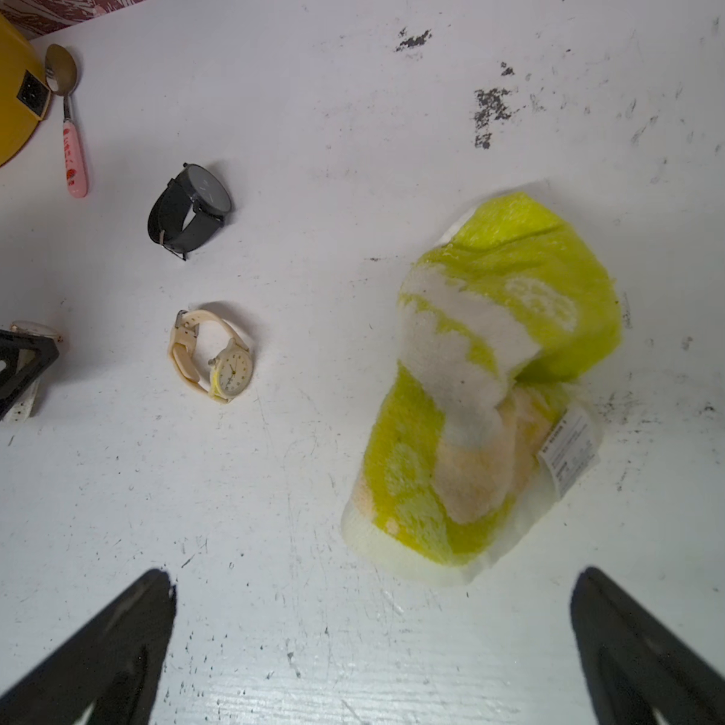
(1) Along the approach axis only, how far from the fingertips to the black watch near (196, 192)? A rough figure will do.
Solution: 24 centimeters
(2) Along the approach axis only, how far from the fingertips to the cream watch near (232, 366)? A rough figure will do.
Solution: 18 centimeters
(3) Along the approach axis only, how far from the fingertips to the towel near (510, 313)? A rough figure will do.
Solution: 8 centimeters
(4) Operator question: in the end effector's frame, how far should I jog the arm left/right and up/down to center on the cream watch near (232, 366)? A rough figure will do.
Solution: 9 centimeters to the left, 4 centimeters down
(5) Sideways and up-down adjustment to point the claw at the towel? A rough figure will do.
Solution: 5 centimeters to the right, 3 centimeters up
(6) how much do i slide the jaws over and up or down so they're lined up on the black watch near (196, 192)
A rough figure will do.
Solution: 13 centimeters to the left, 6 centimeters up
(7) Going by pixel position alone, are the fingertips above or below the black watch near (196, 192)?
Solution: below
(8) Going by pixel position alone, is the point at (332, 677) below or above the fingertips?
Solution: below
